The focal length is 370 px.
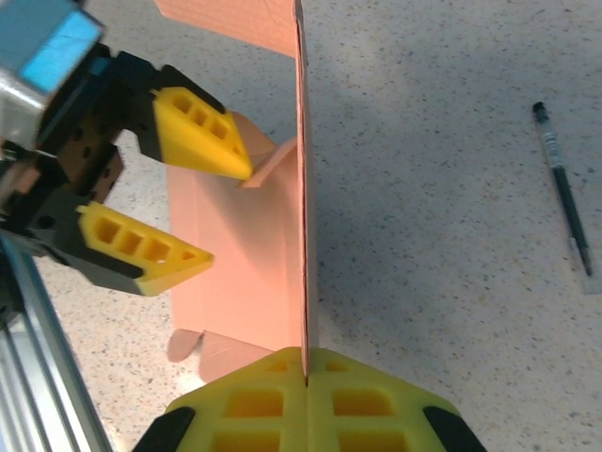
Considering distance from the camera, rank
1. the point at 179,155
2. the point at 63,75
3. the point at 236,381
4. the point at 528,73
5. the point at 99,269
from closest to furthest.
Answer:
the point at 236,381 < the point at 63,75 < the point at 99,269 < the point at 179,155 < the point at 528,73

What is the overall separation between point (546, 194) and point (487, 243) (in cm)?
5.4

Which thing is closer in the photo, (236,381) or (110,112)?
(236,381)

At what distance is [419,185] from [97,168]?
8.97 inches

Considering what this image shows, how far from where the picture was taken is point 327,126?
1.096ft

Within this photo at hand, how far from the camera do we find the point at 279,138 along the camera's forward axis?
347mm

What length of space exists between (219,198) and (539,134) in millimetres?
241

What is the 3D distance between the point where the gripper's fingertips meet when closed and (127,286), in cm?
11.9

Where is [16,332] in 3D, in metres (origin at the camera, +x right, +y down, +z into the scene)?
(-0.314, 0.113, 0.400)

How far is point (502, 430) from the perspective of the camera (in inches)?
9.56

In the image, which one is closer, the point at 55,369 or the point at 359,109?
the point at 359,109

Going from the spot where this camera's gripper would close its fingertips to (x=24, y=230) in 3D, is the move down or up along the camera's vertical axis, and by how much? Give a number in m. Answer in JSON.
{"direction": "up", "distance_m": 0.034}

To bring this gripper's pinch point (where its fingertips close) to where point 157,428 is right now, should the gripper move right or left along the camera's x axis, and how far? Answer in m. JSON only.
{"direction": "left", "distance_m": 0.025}

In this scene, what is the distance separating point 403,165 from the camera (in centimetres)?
30.4

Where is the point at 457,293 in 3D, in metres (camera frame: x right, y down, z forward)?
(0.114, 0.047, 0.270)

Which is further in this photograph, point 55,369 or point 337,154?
point 55,369

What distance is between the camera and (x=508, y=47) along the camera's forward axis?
0.975 ft

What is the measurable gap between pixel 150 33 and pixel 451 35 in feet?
1.12

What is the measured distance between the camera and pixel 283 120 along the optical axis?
13.80 inches

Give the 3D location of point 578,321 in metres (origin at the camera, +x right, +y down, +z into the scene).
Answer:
(0.184, 0.061, 0.243)

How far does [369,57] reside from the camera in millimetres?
336

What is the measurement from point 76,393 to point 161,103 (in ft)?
1.05

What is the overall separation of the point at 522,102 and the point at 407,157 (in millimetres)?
96

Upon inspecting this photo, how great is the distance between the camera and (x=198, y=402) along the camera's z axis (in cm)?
6.5

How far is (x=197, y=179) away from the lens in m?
0.27

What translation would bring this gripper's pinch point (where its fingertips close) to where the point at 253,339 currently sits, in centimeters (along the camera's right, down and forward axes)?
(-3.6, 4.4, 17.1)

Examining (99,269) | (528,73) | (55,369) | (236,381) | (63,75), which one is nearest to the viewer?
(236,381)
